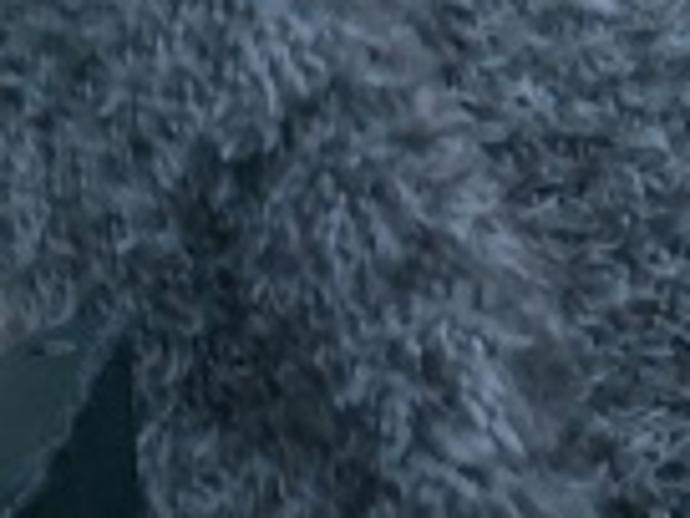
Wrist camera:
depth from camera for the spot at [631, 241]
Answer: 4.8 inches
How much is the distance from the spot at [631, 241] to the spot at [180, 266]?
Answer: 1.9 inches
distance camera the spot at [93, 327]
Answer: 3.6 inches
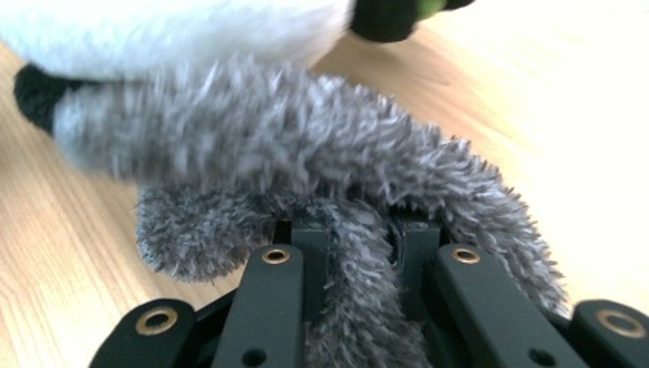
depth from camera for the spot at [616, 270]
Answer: 6.2 inches
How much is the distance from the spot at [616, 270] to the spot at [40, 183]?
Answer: 12.6 inches
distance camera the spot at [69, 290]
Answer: 6.6 inches
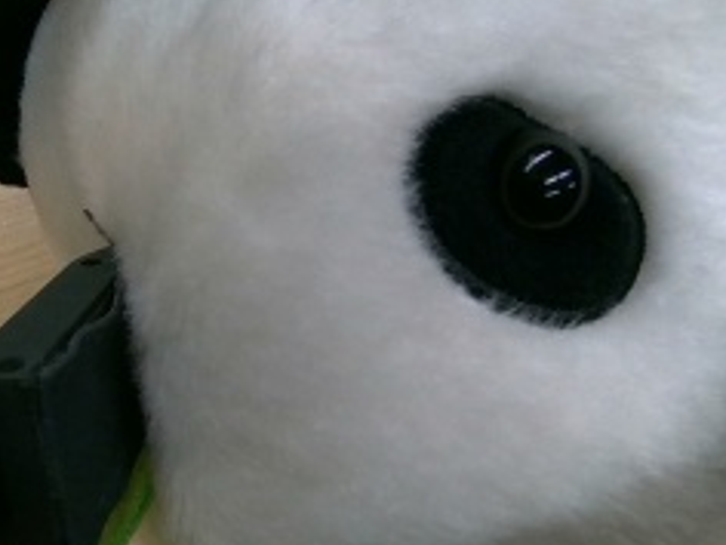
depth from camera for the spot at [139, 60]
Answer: 3.4 inches
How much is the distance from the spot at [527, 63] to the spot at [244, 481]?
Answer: 2.2 inches
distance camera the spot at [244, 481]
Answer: 2.9 inches
